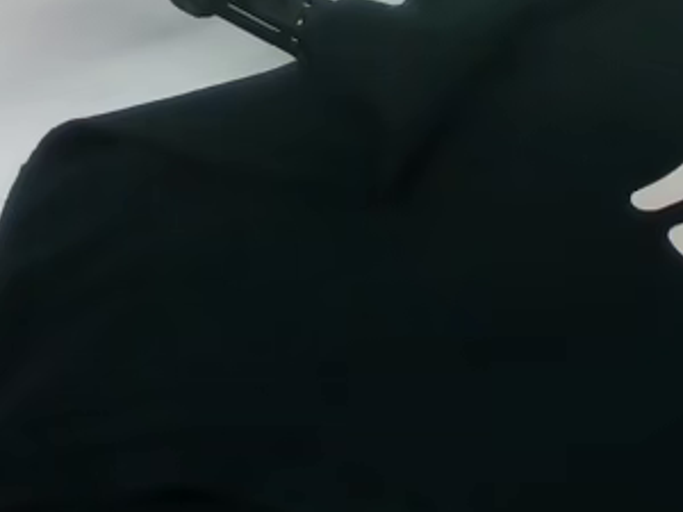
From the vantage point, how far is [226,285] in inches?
16.11

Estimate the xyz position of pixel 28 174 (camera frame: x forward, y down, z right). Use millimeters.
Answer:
(482, -28, -104)

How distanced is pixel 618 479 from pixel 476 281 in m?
0.088

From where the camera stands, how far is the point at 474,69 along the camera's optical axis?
473 millimetres

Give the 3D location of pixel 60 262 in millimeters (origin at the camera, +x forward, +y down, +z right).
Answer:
(435, 2, -85)

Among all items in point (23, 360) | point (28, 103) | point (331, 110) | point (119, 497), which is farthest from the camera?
point (28, 103)

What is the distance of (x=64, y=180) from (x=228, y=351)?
120mm

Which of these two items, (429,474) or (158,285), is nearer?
(429,474)

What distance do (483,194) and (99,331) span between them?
0.118 meters

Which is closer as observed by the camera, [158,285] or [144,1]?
[158,285]

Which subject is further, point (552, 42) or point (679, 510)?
point (552, 42)

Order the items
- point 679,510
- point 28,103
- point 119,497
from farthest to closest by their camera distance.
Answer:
point 28,103 → point 119,497 → point 679,510

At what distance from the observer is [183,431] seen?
0.360 metres

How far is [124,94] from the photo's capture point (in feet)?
1.776

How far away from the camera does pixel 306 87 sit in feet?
1.615

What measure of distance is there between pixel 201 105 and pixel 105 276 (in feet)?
0.321

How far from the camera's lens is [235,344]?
385 mm

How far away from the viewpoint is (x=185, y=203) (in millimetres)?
449

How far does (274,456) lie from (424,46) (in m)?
0.186

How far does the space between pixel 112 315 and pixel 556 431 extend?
0.142m

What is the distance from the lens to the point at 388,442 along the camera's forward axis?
340 mm

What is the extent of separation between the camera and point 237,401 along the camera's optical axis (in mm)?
365

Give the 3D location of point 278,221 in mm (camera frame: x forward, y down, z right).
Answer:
(431, -11, -19)
